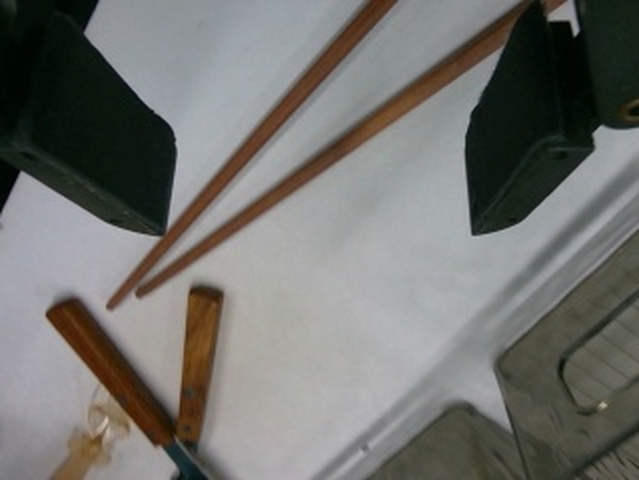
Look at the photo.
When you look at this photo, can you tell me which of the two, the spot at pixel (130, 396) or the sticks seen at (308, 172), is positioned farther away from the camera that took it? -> the spot at pixel (130, 396)
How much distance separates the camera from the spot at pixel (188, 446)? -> 0.260 m
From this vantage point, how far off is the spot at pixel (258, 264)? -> 0.211 m
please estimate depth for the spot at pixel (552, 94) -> 0.062 m
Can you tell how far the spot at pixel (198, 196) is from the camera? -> 0.200 m
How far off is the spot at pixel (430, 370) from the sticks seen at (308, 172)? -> 0.123 m
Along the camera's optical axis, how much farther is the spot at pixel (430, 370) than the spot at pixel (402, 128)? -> 0.050 m
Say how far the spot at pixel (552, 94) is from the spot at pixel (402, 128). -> 0.116 m
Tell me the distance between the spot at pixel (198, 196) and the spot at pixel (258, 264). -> 0.042 m
